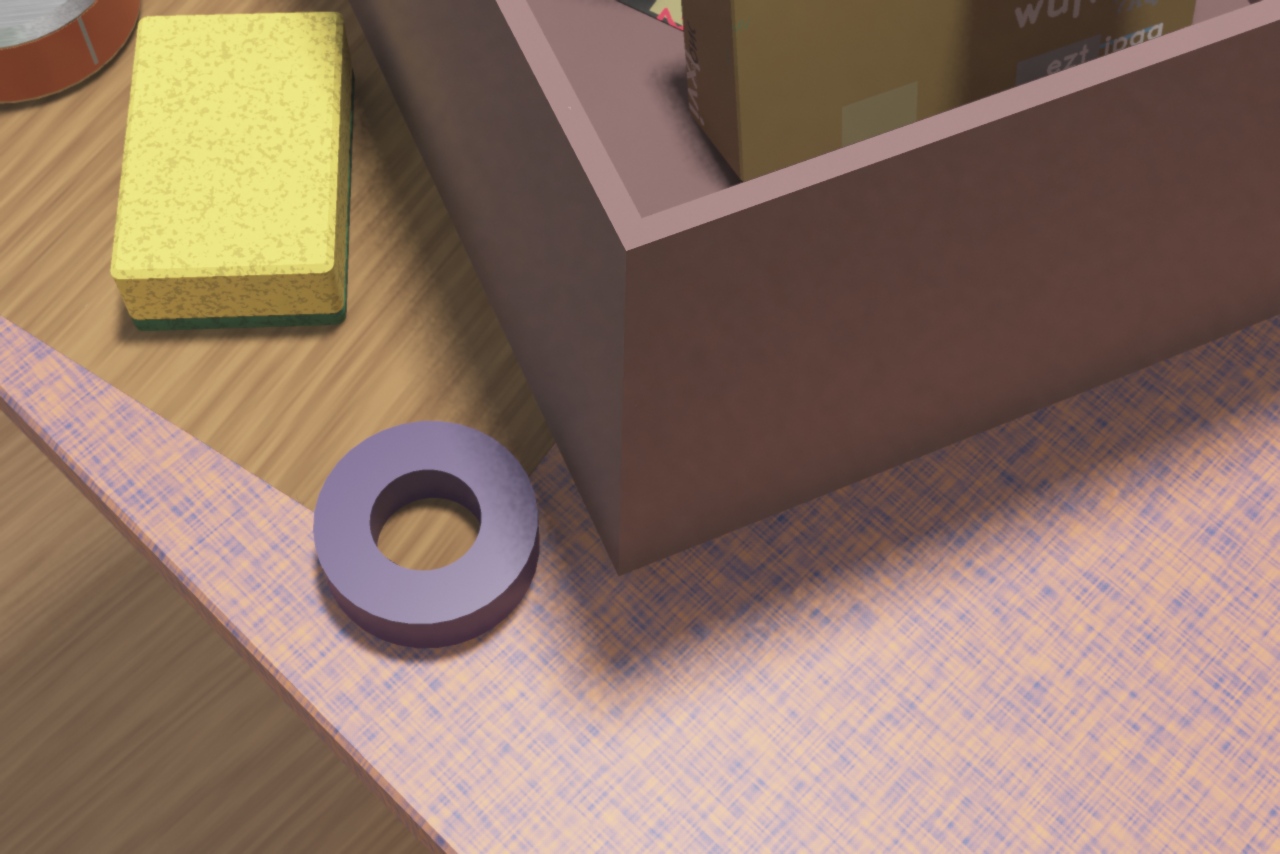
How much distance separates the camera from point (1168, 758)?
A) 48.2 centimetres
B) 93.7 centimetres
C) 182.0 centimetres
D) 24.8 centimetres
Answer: A)
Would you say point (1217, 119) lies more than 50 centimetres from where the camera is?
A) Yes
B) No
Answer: B)
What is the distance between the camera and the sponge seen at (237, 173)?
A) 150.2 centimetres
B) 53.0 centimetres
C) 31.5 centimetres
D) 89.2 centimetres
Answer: B)
